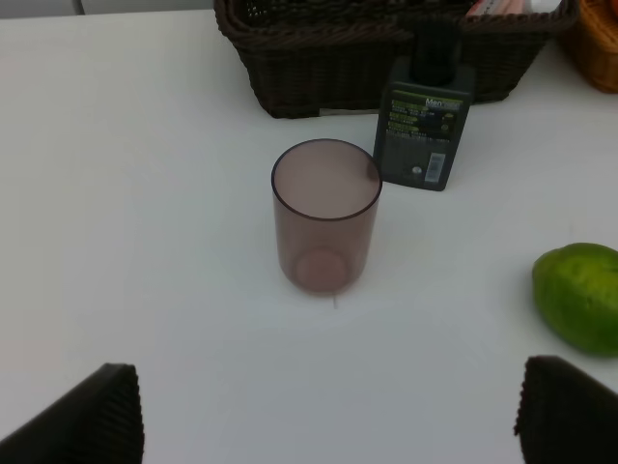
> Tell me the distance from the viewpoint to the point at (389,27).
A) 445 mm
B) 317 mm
A
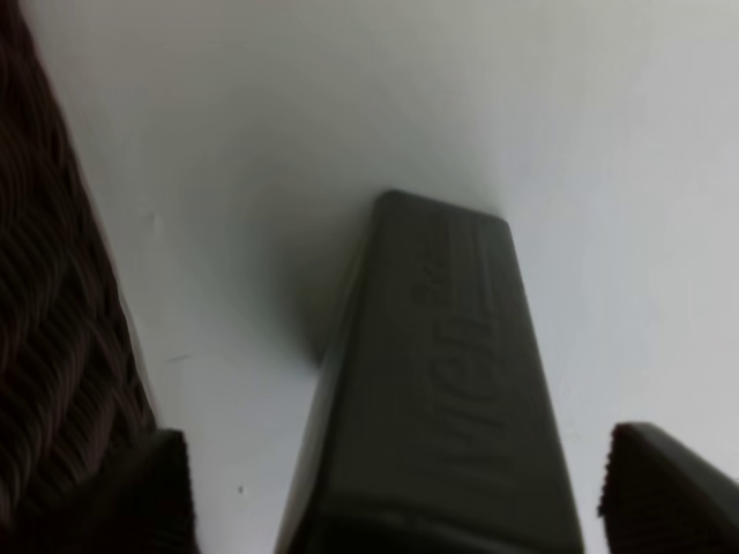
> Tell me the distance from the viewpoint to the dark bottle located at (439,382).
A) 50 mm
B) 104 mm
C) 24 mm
B
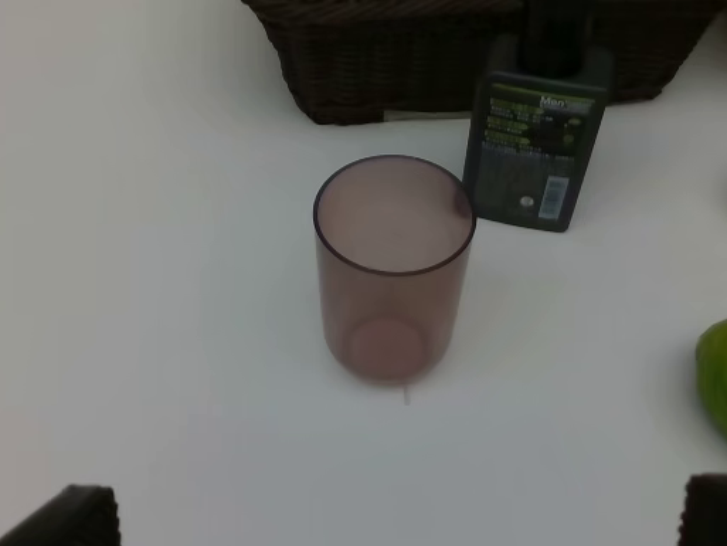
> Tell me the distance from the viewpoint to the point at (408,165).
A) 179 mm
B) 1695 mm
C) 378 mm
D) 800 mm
C
